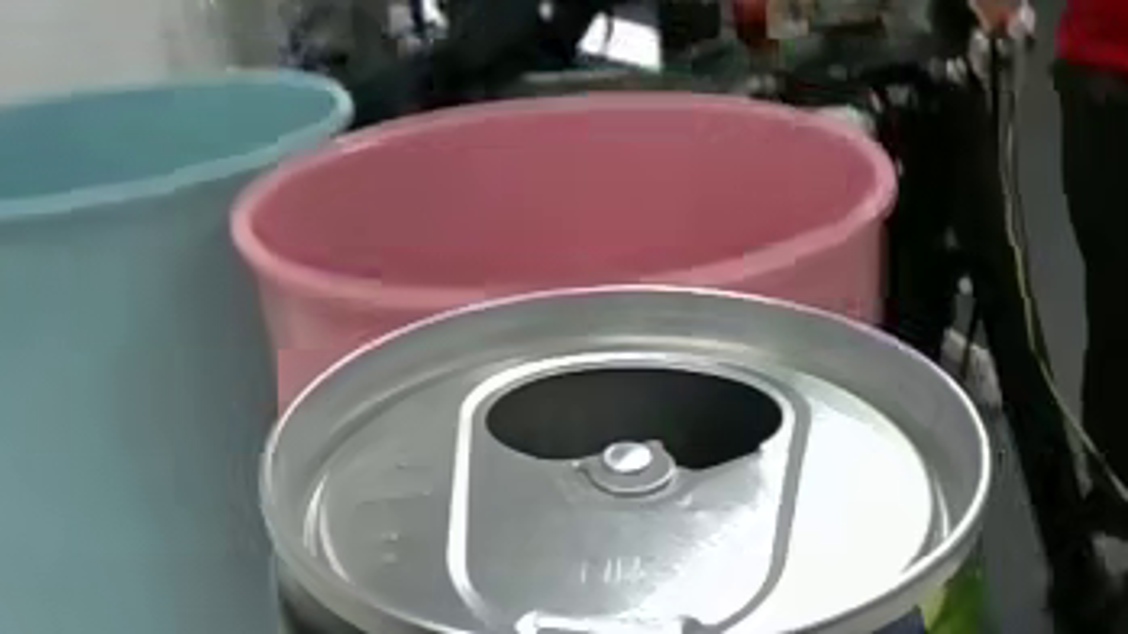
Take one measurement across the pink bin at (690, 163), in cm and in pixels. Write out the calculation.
Real size ~ 14.7 cm
Edge pixels: (256, 272), (892, 181)
Apparent size = sqrt((892 - 256)**2 + (272 - 181)**2) = 642 px
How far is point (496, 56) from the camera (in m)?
0.638
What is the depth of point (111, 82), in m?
1.810
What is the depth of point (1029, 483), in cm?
91.8
